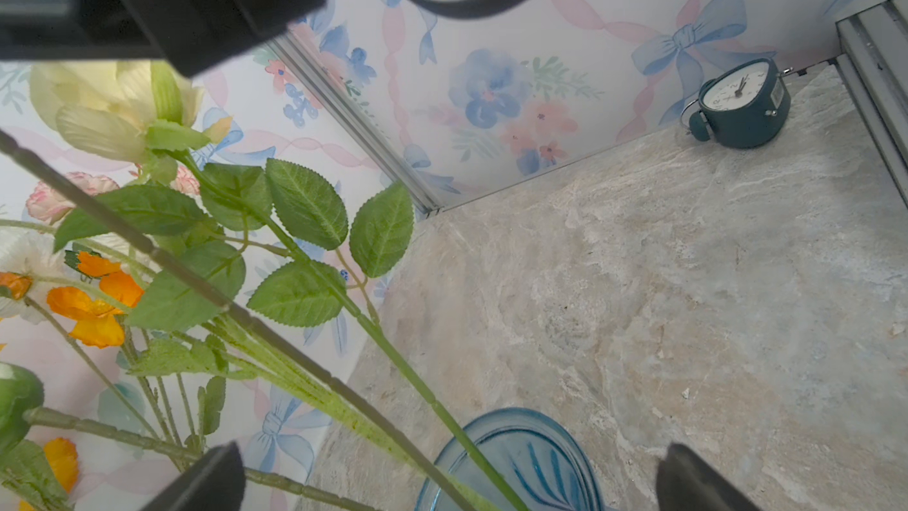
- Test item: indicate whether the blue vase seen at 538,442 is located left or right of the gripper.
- Right.
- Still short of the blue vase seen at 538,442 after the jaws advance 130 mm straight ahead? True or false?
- False.
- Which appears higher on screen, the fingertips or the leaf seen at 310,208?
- The leaf seen at 310,208.
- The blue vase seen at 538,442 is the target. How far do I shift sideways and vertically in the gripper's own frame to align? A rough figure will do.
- Right 44 mm / down 101 mm.
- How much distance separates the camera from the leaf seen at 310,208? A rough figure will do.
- 235 mm.
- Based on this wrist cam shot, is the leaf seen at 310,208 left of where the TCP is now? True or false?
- True.
